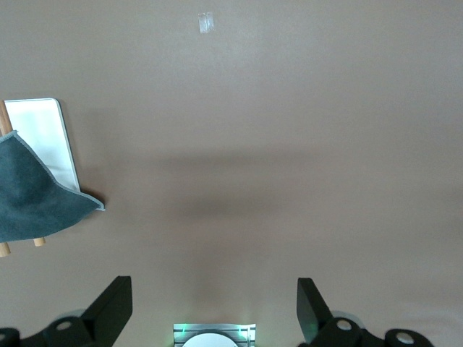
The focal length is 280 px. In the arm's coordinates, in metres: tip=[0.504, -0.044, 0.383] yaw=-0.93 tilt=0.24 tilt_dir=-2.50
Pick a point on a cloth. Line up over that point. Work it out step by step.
Cloth: at (39, 207)
Spot straight below the gripper: (227, 143)
Gap right in the image ≈ -0.308 m
Gap up in the image ≈ -0.076 m
Image right, in the arm's axes = (cos(yaw), sin(yaw)) = (cos(-0.93), sin(-0.93)) = (0.598, -0.802)
Image up, in the arm's axes = (-sin(yaw), cos(yaw)) = (0.802, 0.598)
Move = gap right * image right + gap up * image up = -0.308 * (0.598, -0.802) + (-0.076) * (0.802, 0.598) = (-0.245, 0.202) m
Target = tip + move = (0.504, -0.044) + (-0.245, 0.202) = (0.259, 0.158) m
Distance to move = sqrt((-0.245)^2 + 0.202^2) = 0.318 m
Already lined up (within 0.02 m)? 0.318 >= 0.02, so no
